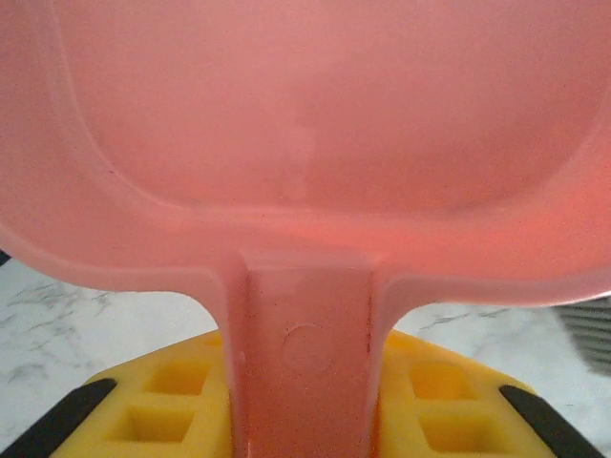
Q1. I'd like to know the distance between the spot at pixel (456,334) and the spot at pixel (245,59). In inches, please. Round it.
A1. Around 12 inches

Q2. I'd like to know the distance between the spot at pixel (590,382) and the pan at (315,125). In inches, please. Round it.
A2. Around 16 inches

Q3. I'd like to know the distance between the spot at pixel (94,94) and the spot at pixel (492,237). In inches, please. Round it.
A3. Around 4 inches

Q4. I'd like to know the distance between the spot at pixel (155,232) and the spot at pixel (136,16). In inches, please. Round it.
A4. Around 2 inches

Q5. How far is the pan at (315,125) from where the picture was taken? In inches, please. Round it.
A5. Around 3 inches

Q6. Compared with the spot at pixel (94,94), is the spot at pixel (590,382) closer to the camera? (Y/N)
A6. N

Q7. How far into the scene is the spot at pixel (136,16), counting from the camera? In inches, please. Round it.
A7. Around 3 inches

